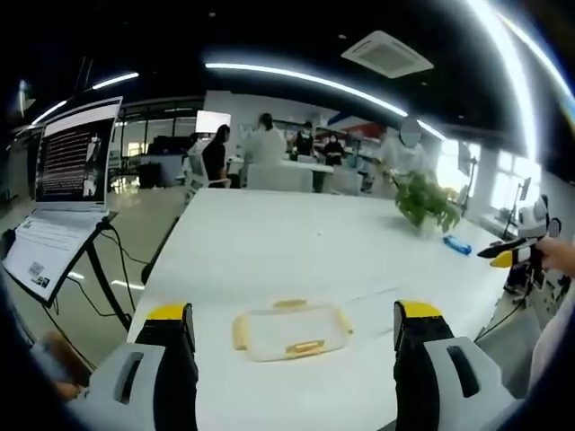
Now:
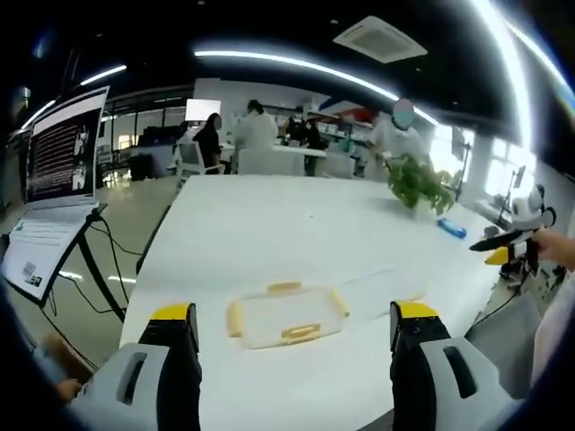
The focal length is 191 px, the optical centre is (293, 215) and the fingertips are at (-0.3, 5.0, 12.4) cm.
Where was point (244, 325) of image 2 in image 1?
[250, 339]
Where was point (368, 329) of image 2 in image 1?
[372, 345]
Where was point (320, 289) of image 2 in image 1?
[325, 307]
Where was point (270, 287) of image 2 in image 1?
[276, 304]
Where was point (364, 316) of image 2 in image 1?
[368, 333]
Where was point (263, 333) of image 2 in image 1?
[268, 347]
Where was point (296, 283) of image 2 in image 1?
[302, 300]
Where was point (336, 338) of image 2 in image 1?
[340, 354]
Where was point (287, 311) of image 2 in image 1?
[293, 327]
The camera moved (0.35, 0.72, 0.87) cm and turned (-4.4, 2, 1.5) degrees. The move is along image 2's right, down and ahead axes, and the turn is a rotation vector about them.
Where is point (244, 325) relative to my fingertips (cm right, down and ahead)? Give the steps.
In image 1: (250, 339)
Lens distortion: too large to triangulate
Depth ≈ 25.7 cm
Right of the camera ≈ -7.6 cm
Down from the camera ≈ 17.3 cm
From the fingertips = (right, down, depth) − fingertips = (-7.6, 17.3, 25.7) − (-0.3, 5.0, 12.4) = (-7.3, 12.3, 13.3) cm
Would closing now pinch that exact spot? no
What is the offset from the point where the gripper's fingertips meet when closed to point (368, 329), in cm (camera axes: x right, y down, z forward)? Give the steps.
In image 1: (372, 345)
Lens distortion: too large to triangulate
Depth ≈ 27.0 cm
Right of the camera ≈ 13.1 cm
Down from the camera ≈ 19.7 cm
From the fingertips = (right, down, depth) − fingertips = (13.1, 19.7, 27.0) − (-0.3, 5.0, 12.4) = (13.4, 14.7, 14.6) cm
Would closing now pinch that exact spot? no
